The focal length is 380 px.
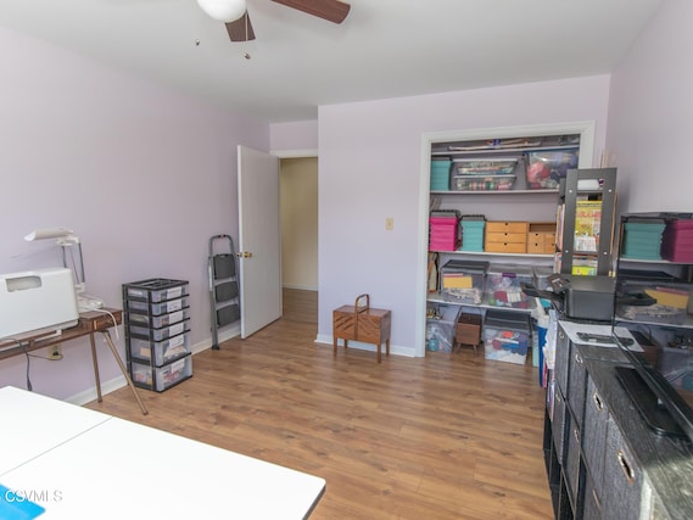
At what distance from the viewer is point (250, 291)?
3.96m

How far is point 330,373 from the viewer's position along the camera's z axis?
3137mm

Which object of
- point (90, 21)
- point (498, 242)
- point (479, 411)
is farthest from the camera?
point (498, 242)

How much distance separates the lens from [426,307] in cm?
367

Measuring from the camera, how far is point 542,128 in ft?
9.75

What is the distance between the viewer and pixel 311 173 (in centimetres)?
632

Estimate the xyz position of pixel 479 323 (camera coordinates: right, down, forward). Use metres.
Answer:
(1.27, 0.60, 3.60)

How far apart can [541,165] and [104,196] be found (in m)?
3.42

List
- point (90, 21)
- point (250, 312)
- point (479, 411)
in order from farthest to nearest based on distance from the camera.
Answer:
point (250, 312)
point (479, 411)
point (90, 21)

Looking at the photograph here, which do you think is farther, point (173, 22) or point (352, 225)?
point (352, 225)

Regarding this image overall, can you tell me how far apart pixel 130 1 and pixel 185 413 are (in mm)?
2367

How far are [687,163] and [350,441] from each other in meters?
2.07

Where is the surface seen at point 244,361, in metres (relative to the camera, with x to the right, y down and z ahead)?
(-0.91, 0.91, 3.38)

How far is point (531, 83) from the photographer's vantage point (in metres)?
2.98

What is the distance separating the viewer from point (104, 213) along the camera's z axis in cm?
268

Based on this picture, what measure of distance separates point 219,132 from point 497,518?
3.67 meters

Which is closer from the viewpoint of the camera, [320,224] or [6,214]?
[6,214]

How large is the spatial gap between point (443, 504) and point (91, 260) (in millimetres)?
2630

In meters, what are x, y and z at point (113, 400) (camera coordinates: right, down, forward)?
(-1.64, 0.99, 2.66)

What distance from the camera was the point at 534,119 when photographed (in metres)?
3.00

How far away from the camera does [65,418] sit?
110cm

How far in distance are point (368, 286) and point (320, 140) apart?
4.84 ft

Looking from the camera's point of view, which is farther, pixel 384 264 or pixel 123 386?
pixel 384 264
